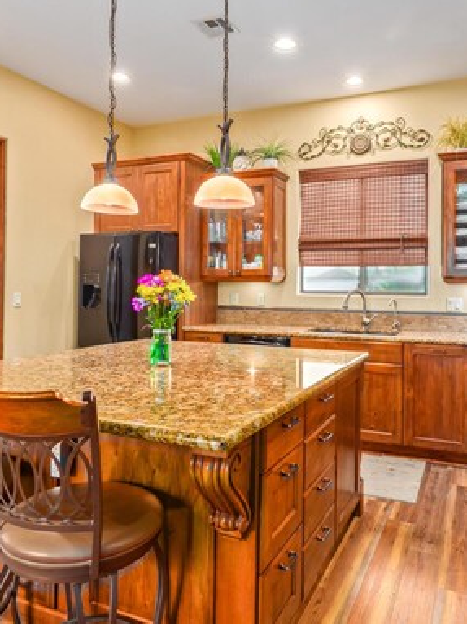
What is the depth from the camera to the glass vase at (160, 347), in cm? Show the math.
Edge pixels: (161, 328), (160, 365)
True size across the line of sight ≈ 18.0 cm
Apparent size = √((161 - 160)² + (365 - 328)²) = 37 px
Focal length ≈ 500 px
Distance from the camera = focal length × true size / apparent size = 500 × 18.0 / 37 = 243.2 cm
